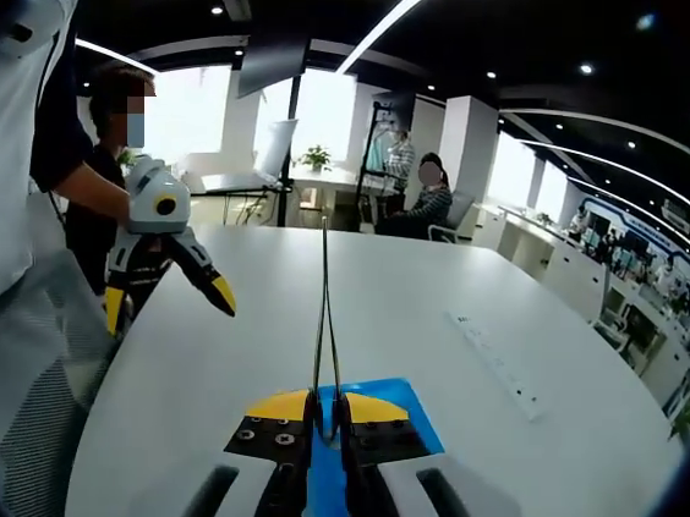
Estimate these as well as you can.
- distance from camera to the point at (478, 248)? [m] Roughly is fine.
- about 1.04 m
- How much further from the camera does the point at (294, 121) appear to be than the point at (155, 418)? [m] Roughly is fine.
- about 0.63 m
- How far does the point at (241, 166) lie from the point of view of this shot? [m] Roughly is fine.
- about 3.97 m
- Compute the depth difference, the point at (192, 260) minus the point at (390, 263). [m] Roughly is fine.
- about -0.42 m
